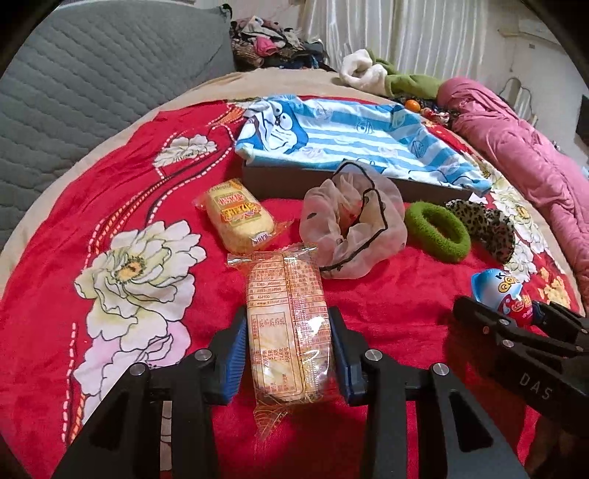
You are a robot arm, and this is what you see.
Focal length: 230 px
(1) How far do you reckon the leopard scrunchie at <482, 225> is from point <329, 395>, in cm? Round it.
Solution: 24
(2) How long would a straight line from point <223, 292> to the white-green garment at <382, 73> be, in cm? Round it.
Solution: 110
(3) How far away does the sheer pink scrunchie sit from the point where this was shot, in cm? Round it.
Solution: 17
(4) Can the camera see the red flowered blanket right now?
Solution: yes
